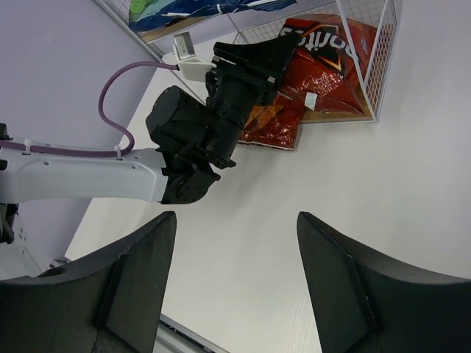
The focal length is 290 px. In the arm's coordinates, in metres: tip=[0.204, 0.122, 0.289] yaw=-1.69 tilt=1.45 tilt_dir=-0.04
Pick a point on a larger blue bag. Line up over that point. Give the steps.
Larger blue bag: pixel (149, 15)
Going straight down, the gripper lands at: (363, 296)
Error right in the picture ≈ -0.130 m
Error up in the picture ≈ 0.321 m
Picture right, in the arm's axes = (cos(yaw), sin(yaw)) = (cos(-1.69), sin(-1.69)) = (-0.119, -0.993)
Picture up, in the arm's axes = (-sin(yaw), cos(yaw)) = (0.993, -0.119)
Move = error right * picture right + error up * picture up = -0.130 * (-0.119, -0.993) + 0.321 * (0.993, -0.119) = (0.334, 0.091) m
Goal = tip + move = (0.204, 0.122) + (0.334, 0.091) = (0.538, 0.213) m
Length of the move = sqrt(0.334^2 + 0.091^2) = 0.346 m
Lined up before the move (within 0.02 m)? 0.346 >= 0.02, so no
